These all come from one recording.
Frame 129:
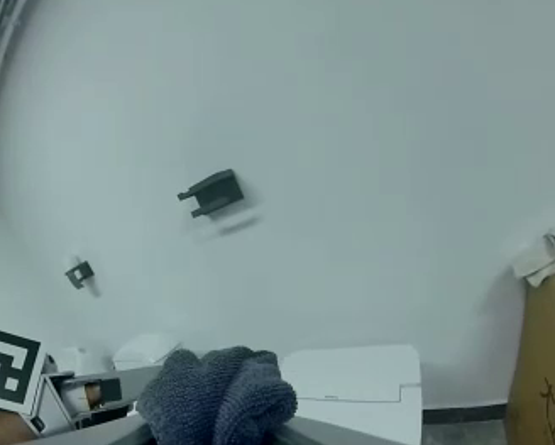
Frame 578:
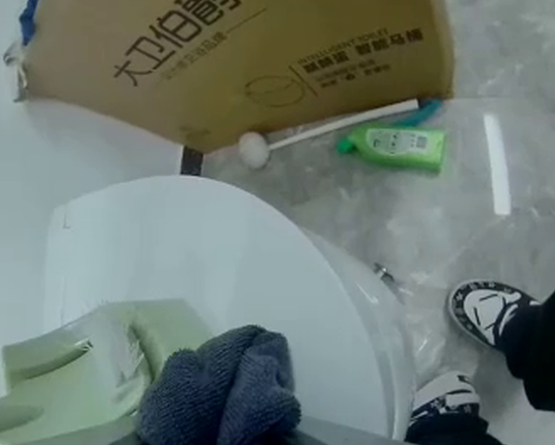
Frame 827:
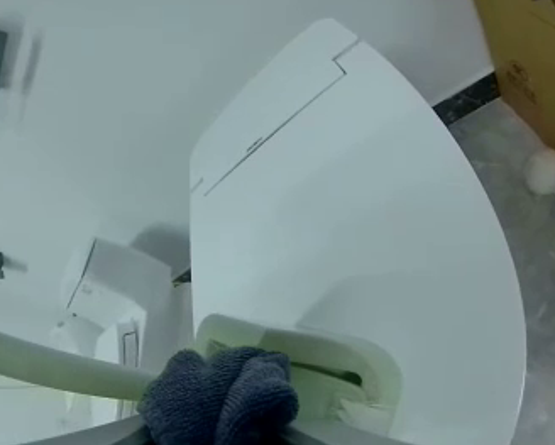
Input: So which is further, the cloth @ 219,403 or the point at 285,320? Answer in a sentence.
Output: Of the cloth @ 219,403 and the point at 285,320, the one farther from the camera is the point at 285,320.
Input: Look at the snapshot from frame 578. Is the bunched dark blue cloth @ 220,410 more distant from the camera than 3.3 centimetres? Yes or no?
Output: Yes.
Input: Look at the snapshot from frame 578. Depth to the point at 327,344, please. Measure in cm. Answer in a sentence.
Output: Seen from the camera, the point at 327,344 lies at a depth of 10.5 centimetres.
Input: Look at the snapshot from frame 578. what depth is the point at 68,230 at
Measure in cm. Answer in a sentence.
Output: Looking through the camera, the point at 68,230 is about 35.5 centimetres away.
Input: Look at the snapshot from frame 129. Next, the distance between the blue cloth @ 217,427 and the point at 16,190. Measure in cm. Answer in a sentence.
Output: Between the blue cloth @ 217,427 and the point at 16,190, the distance is 234.8 centimetres.
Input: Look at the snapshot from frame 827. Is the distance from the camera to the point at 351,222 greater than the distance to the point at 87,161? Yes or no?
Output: No.
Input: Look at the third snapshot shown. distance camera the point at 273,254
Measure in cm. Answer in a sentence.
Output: The image puts the point at 273,254 at a depth of 30.5 centimetres.
